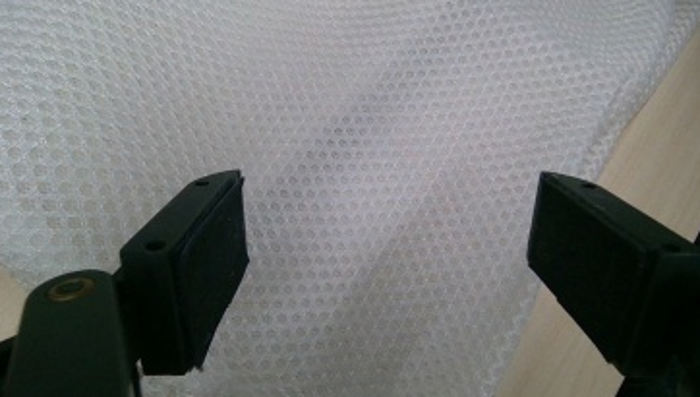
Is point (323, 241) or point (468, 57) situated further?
point (468, 57)

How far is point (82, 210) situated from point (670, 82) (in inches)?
8.79

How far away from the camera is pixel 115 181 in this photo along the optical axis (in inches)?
5.19

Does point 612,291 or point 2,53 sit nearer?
point 612,291

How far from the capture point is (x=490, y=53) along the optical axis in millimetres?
161

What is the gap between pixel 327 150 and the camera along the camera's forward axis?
0.479 ft

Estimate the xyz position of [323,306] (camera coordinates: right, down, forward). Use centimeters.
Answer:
(-0.8, 3.4, 13.3)

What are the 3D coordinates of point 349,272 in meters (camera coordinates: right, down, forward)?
(0.000, 0.024, 0.137)

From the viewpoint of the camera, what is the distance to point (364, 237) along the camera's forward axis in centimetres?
14.1

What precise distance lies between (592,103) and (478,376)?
0.112m

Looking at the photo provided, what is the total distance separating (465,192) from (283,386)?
8.7cm

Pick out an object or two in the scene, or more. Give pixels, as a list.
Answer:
- mesh cloth (337, 82)

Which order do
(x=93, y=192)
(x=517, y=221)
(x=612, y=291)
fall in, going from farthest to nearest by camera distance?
1. (x=517, y=221)
2. (x=93, y=192)
3. (x=612, y=291)

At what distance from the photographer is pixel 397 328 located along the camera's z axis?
134 millimetres

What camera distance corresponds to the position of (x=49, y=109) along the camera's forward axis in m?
0.138

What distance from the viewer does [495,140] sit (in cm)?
15.3

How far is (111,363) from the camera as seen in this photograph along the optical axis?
0.054m

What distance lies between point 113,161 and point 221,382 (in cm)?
7.8
